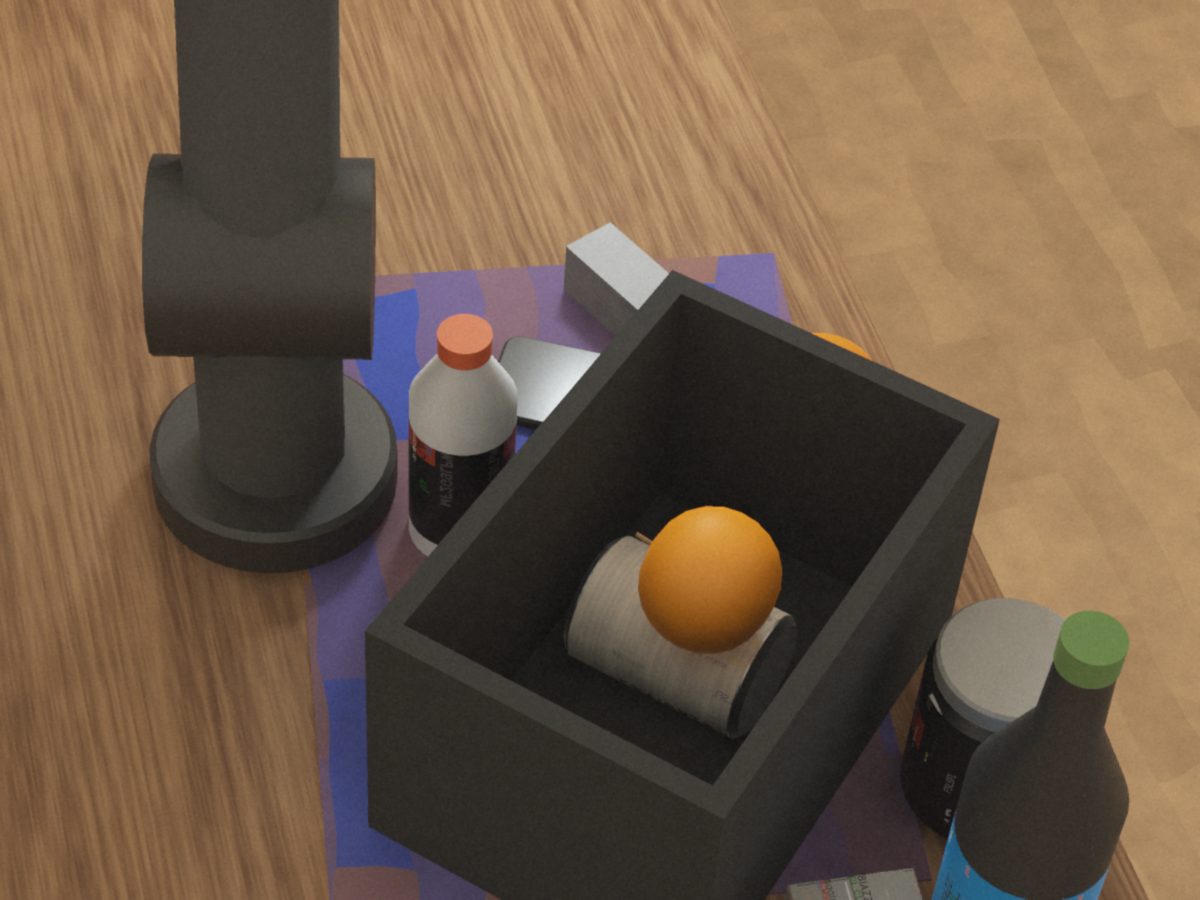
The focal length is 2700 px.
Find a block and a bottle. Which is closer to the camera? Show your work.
Block: pixel (610, 276), depth ≈ 166.9 cm
Bottle: pixel (457, 428), depth ≈ 147.4 cm
Depths: 147.4 < 166.9
Answer: bottle
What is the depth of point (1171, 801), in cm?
244.3
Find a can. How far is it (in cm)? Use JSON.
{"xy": [664, 667], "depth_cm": 145.0}
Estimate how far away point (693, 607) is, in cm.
137.9
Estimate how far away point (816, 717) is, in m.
1.337
